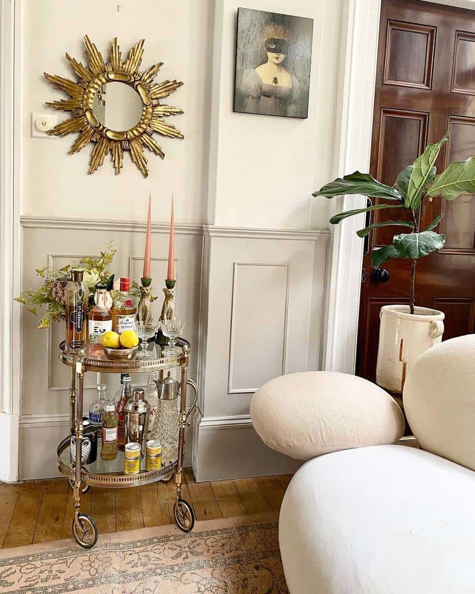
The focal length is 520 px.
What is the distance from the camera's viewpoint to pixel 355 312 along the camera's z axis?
2.40m

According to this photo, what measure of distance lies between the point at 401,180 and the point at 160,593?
1.73 metres

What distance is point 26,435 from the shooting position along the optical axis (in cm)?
219

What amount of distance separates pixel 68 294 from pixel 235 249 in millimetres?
728

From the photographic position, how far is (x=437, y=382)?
63.2 inches

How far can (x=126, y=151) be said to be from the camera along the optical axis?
7.06 feet

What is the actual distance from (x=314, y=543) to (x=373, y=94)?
1891mm

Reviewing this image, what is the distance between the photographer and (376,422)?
1.71 metres

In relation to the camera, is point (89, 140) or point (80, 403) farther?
point (89, 140)

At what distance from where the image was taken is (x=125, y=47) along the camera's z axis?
210cm

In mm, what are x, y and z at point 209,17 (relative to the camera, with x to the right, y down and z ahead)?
(-119, -1165, 2184)

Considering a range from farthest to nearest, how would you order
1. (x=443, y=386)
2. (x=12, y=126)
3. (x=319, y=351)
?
(x=319, y=351), (x=12, y=126), (x=443, y=386)

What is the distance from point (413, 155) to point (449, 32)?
0.61m

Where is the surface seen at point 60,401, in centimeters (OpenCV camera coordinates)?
(-75, 44, 222)

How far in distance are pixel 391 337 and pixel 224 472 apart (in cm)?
93

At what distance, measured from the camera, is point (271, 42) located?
2141mm

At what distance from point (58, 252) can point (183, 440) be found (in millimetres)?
907

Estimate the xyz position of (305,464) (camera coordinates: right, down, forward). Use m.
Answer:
(0.21, 0.51, 1.60)

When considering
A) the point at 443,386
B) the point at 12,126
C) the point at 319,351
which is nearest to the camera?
the point at 443,386

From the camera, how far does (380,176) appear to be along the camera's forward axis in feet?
8.36

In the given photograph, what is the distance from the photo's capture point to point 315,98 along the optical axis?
2250mm

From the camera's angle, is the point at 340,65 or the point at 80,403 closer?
the point at 80,403
